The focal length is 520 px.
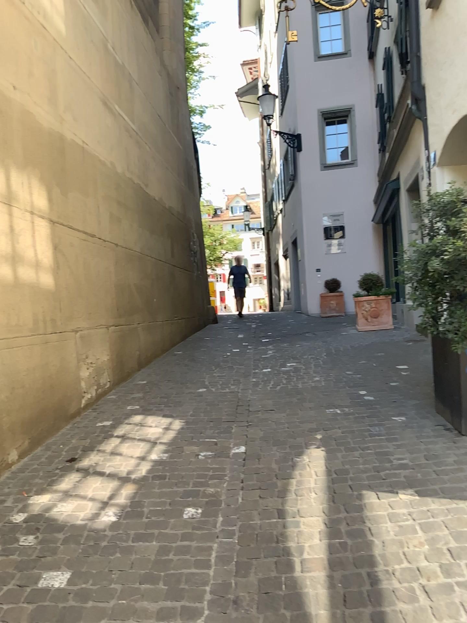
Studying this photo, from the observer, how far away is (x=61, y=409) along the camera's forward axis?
412 centimetres

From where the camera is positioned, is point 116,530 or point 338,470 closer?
point 116,530

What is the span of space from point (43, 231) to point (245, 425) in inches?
84.6

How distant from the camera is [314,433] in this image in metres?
3.64

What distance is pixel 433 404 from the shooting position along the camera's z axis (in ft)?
13.4

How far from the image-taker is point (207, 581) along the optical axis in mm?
2082

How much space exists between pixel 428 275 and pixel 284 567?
2.16 metres

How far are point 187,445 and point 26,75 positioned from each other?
2.99 meters

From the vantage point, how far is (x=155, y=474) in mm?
3104

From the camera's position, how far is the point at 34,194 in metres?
3.91

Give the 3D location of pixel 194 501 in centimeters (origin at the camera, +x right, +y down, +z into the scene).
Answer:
(-21, 101, 275)

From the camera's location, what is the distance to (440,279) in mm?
3389

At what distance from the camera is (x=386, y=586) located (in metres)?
1.93

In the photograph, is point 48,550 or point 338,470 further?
point 338,470

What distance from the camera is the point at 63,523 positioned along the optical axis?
8.42 ft

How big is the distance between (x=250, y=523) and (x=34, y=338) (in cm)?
213

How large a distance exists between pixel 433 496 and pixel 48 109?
13.1 feet

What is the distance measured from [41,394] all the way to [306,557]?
2.39m

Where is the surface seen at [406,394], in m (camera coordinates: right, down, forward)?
(1.45, 0.71, 4.40)

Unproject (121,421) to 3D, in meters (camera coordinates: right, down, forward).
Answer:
(-0.90, 0.88, 4.14)
